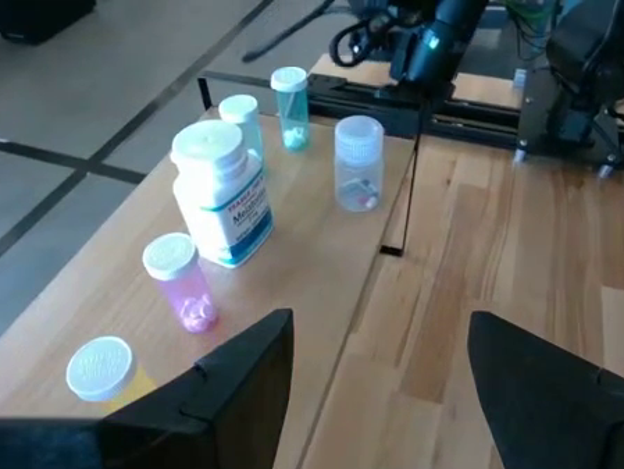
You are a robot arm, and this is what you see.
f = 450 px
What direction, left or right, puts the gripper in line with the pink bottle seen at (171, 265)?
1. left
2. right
1. left
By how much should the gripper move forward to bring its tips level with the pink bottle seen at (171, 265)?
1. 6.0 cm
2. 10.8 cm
2. 10.8 cm
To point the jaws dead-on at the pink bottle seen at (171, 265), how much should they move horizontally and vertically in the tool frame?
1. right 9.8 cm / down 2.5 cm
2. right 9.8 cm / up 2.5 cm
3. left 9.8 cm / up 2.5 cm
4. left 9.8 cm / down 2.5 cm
4. left 9.8 cm / down 2.5 cm
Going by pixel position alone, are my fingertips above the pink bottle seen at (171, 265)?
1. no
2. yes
1. no
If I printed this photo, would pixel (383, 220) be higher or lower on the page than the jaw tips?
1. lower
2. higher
2. higher
